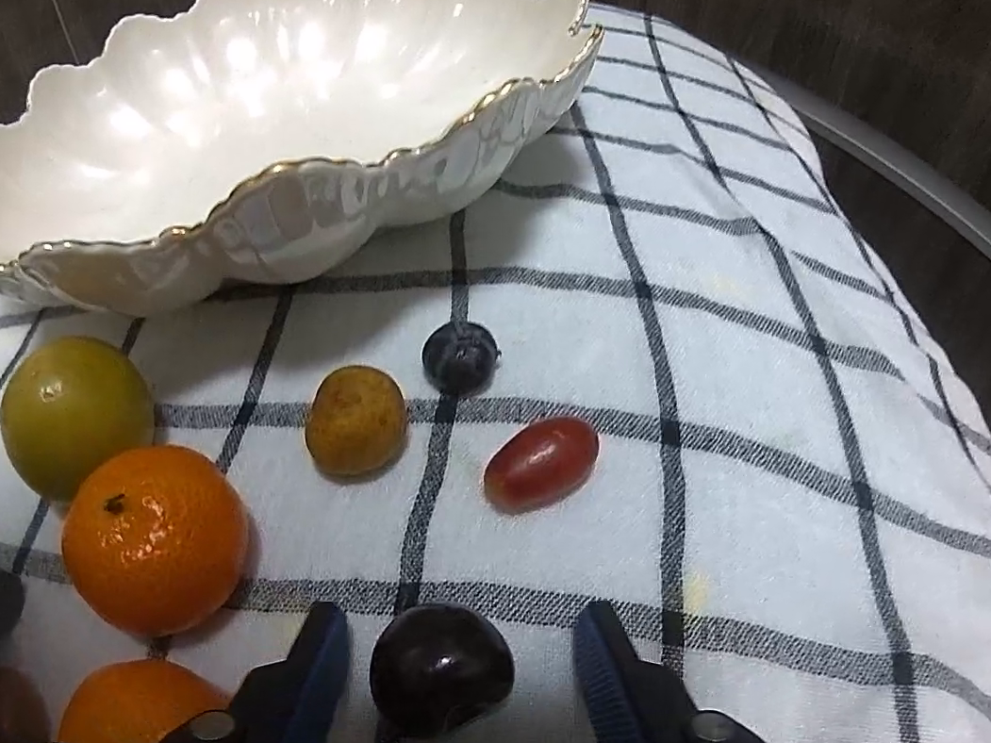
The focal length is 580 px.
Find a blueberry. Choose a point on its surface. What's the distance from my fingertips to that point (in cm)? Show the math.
Where the fingertips would meet: at (466, 617), depth: about 12.9 cm
Blueberry: at (460, 358), depth: about 15.5 cm
Ahead = object depth - fingertip depth = 15.5 - 12.9 = 2.6 cm
Right of the fingertips: about -0.1 cm
Down from the fingertips: about -6.3 cm
Distance = sqrt(ahead^2 + right^2 + down^2) = sqrt(2.6^2 + (-0.1)^2 + (-6.3)^2) = 6.8 cm
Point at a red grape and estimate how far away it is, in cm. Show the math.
Position in the image: (540, 462)
Edges: (487, 501), (594, 429)
Size in pixels = sqrt((594 - 487)^2 + (501 - 429)^2) = 129 px
Real size: about 3.1 cm
Depth = focal length * real size / size in pixels = 580 * 3.1 / 129 = 13.9 cm
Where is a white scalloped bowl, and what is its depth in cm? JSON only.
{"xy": [303, 224], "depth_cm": 13.1}
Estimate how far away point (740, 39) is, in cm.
38.0
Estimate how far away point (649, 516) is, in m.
0.14
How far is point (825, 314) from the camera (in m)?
0.16
